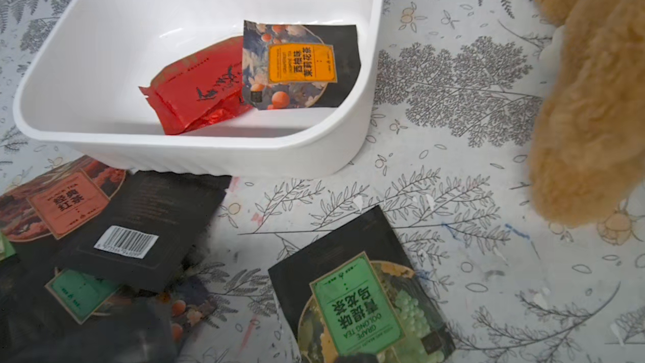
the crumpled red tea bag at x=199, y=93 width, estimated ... 2.6 inches
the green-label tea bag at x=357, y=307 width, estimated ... 1.5 inches
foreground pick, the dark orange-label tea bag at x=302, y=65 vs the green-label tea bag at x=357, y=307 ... the green-label tea bag
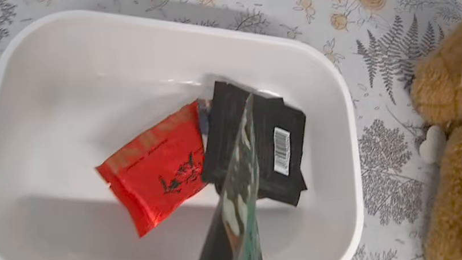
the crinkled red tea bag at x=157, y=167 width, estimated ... 2.8 inches
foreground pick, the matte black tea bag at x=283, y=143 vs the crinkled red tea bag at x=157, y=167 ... the crinkled red tea bag
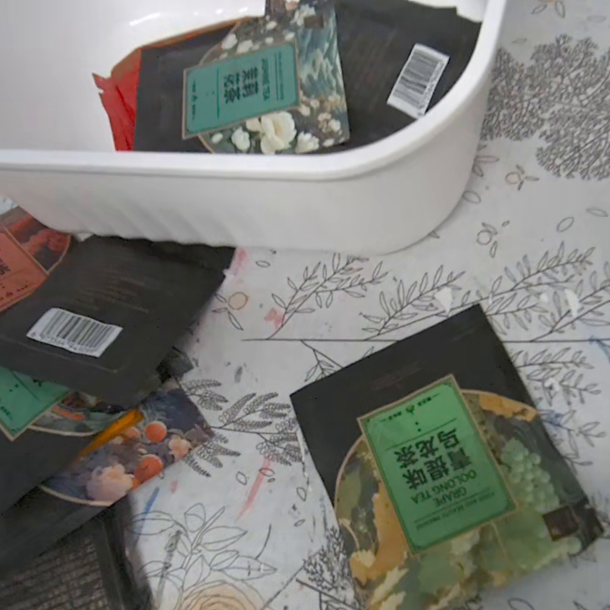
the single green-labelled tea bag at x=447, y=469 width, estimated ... 3.0 inches
